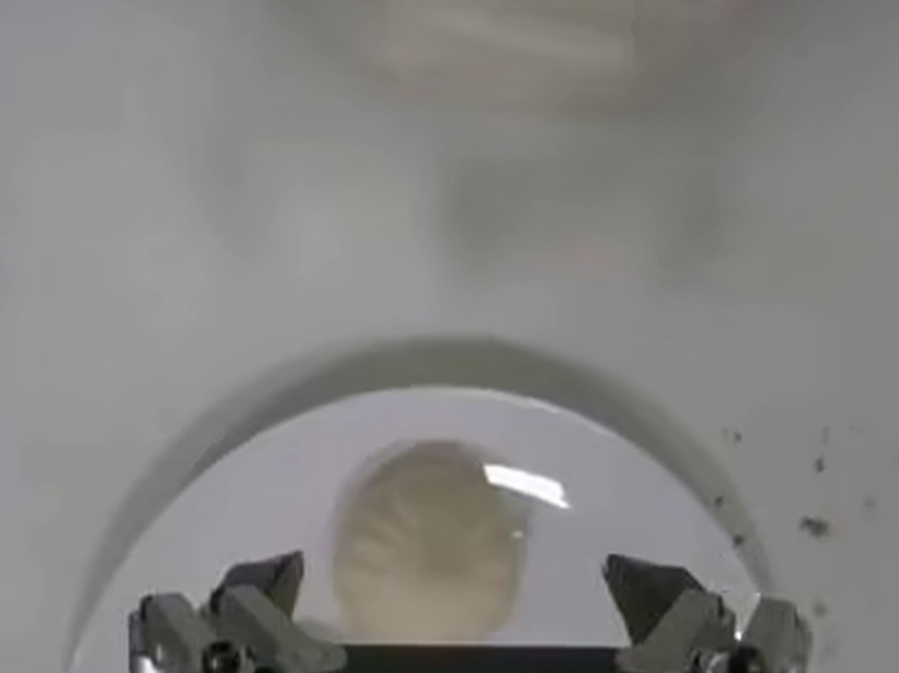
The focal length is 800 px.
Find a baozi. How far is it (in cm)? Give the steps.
Pixel: (428, 540)
Edge pixels: (338, 543), (521, 543)
Apparent size = 521 - 338 = 183 px
True size ≈ 8.0 cm
Depth = focal length × true size / apparent size = 800 × 8.0 / 183 = 35.0 cm
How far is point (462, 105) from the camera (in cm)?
37.0
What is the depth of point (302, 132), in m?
0.362
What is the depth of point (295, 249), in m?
0.359
